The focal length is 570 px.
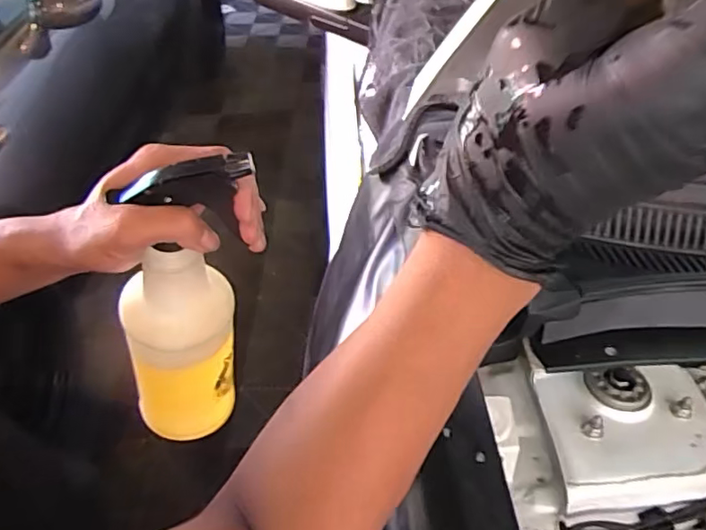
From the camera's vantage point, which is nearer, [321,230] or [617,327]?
[617,327]

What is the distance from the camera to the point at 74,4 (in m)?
1.726

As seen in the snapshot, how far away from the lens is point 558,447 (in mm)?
580

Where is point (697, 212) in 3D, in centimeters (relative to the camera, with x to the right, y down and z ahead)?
(38.7, -6.0, 65.1)

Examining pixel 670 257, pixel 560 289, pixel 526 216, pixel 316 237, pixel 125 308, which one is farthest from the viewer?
pixel 316 237

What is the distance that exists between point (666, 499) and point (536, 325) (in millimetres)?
205

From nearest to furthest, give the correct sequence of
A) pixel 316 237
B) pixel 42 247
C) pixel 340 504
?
pixel 340 504, pixel 42 247, pixel 316 237

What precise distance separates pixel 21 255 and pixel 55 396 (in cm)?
153.4

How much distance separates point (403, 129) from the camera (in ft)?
2.280

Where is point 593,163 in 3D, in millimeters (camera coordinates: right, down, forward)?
(72, -30, 172)

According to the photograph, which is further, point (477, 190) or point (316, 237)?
point (316, 237)

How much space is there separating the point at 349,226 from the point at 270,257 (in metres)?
1.868

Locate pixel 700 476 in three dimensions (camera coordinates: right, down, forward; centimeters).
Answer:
(33.2, 20.3, 55.9)

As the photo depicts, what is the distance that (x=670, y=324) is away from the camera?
62.4 cm

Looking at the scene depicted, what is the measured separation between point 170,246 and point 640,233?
0.557 meters

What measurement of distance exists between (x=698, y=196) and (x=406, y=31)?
0.434 metres

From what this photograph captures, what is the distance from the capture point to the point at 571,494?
0.547m

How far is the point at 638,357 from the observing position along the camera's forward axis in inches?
23.65

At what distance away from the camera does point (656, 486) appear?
1.825 feet

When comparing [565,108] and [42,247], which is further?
[42,247]

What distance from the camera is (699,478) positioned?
1.835ft

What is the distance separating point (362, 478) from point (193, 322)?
20.1cm

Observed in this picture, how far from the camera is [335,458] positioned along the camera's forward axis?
27.2 cm
